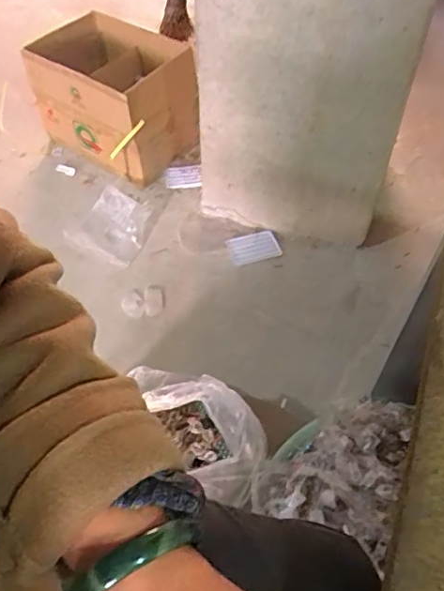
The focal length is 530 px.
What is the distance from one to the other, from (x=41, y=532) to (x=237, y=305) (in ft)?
3.451

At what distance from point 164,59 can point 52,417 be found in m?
1.298

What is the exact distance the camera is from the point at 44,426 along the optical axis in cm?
25.8

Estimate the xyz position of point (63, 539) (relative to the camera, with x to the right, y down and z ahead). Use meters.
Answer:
(-0.073, 0.112, 0.241)

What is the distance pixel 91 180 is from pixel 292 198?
0.600 metres

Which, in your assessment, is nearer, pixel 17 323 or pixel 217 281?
pixel 17 323

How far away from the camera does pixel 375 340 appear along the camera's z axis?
128.0cm

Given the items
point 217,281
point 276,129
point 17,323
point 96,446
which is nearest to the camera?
point 96,446

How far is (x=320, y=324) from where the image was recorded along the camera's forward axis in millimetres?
1296

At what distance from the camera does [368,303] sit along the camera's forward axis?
1.302 metres

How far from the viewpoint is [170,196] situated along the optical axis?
4.781 feet

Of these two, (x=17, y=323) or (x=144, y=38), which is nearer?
(x=17, y=323)

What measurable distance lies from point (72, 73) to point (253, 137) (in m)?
0.486

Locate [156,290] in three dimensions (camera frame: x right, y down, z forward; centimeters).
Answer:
(-15.8, -1.3, 127.4)

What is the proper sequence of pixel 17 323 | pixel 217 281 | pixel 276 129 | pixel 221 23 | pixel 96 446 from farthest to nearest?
pixel 217 281
pixel 276 129
pixel 221 23
pixel 17 323
pixel 96 446

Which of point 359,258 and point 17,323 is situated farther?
point 359,258

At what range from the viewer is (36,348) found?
286 mm

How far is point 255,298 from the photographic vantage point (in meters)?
1.296

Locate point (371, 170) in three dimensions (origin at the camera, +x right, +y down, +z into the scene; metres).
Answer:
(0.316, -0.265, 1.118)

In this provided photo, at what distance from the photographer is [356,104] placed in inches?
39.91

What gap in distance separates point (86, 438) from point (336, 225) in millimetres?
1118

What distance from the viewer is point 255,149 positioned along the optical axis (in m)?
1.195

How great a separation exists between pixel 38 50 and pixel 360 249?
954 millimetres
